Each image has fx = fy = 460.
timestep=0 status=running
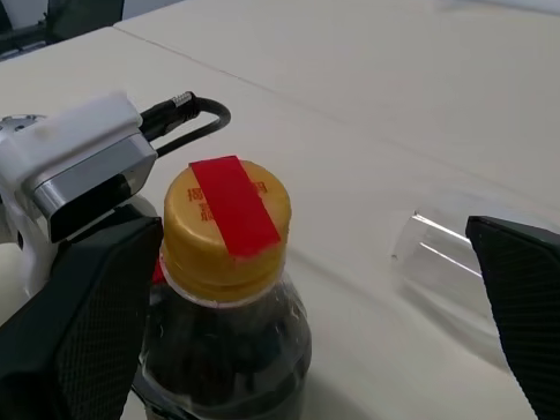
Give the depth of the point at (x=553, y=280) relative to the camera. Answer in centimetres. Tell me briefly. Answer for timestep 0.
7.4 centimeters or so.
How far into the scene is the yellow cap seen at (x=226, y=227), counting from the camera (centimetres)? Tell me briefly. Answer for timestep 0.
It's about 9.6 centimeters away.
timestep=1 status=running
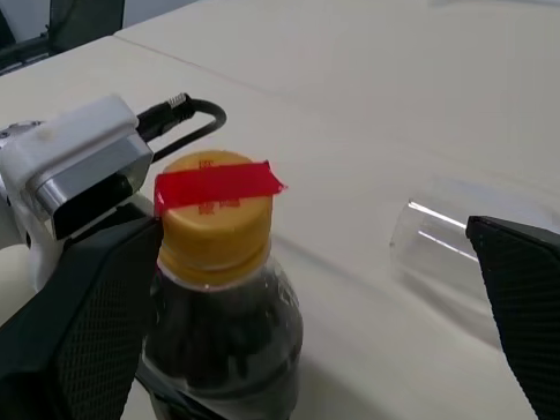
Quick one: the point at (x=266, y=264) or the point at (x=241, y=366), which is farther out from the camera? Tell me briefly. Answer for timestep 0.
The point at (x=241, y=366) is the farther one.
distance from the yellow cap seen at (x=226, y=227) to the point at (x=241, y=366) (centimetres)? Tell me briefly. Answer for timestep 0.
Close to 4.5 centimeters.
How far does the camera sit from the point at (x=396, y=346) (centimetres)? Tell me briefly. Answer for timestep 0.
Approximately 25.4 centimeters.
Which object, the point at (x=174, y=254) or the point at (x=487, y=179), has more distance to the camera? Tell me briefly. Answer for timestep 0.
The point at (x=487, y=179), by depth.
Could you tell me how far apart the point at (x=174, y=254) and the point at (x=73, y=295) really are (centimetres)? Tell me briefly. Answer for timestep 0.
Looks like 3.7 centimeters.
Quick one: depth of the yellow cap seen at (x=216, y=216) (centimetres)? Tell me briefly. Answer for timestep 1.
10.8 centimeters, roughly.
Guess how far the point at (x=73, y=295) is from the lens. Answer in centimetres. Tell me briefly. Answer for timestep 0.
Close to 6.5 centimeters.
